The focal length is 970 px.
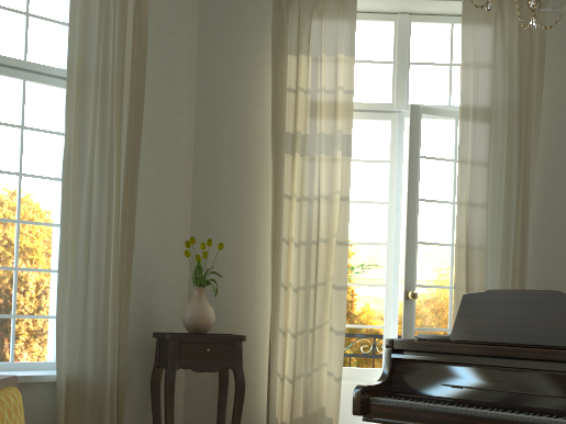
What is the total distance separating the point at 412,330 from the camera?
6438mm

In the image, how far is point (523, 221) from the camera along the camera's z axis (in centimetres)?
627

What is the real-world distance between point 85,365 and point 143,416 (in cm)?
67

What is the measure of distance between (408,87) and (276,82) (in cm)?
103

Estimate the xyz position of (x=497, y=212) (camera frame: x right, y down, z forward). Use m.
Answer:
(1.40, 0.00, 6.35)

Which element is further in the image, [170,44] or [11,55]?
[170,44]

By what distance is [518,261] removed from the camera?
6.26 m

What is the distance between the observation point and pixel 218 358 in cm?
601

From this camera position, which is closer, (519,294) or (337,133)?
(519,294)

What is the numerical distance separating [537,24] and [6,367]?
4.01 meters

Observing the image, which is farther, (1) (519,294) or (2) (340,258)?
(2) (340,258)

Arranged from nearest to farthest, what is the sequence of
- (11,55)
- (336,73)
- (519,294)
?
(519,294) → (11,55) → (336,73)

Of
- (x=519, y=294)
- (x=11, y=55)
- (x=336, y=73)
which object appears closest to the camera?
(x=519, y=294)

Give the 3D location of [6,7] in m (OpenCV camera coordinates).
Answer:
(-1.67, -1.23, 6.02)

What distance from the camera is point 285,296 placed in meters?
6.27

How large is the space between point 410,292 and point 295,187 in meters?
1.03

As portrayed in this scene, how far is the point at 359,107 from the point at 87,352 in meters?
2.58

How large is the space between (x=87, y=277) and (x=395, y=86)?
258 cm

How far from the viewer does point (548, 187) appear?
651 centimetres

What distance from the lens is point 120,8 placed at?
601cm

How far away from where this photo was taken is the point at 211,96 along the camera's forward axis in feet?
21.7

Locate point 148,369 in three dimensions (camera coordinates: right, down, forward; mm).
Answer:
(-863, 1015, 6230)

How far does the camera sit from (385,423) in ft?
16.2
